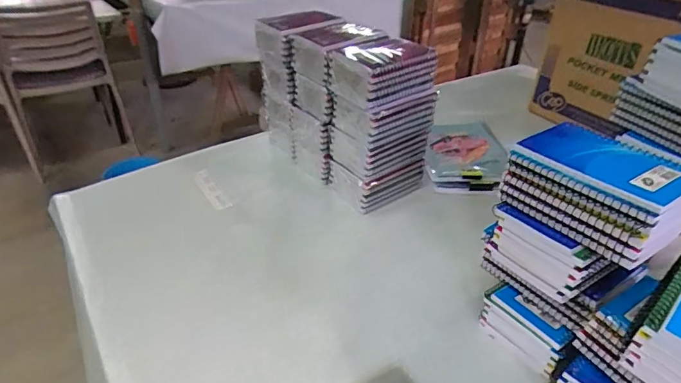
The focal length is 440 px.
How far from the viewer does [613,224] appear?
0.34m

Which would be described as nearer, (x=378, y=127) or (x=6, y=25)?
(x=378, y=127)

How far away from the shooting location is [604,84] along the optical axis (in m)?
0.87

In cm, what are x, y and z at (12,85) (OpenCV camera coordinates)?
(-172.4, -55.5, 229.5)

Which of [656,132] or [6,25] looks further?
[6,25]

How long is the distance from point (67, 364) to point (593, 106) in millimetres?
1869

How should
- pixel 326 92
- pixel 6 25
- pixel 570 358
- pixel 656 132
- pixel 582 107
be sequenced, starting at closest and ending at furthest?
pixel 570 358 < pixel 656 132 < pixel 326 92 < pixel 582 107 < pixel 6 25

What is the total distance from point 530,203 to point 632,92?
0.27 m

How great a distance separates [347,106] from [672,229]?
0.42m

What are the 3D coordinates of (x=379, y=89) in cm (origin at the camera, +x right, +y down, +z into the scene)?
(5.2, -13.8, 58.7)

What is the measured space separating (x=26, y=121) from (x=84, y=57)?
0.45m

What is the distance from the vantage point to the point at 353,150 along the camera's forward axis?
0.65m

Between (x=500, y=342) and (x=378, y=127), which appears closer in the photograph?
(x=500, y=342)

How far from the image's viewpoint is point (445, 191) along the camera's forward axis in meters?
0.74

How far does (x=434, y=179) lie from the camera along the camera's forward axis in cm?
74.3

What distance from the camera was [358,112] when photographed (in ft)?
2.03

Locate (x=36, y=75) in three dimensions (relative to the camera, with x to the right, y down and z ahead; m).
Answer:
(-1.628, -0.621, 2.337)

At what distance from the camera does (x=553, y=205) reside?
38.5cm

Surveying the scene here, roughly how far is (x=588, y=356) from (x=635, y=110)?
0.33 meters

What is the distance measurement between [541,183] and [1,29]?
266.4 centimetres

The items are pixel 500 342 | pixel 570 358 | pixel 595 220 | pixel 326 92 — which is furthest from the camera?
pixel 326 92

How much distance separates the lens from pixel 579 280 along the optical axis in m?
0.38

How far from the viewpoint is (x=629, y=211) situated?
0.33 metres
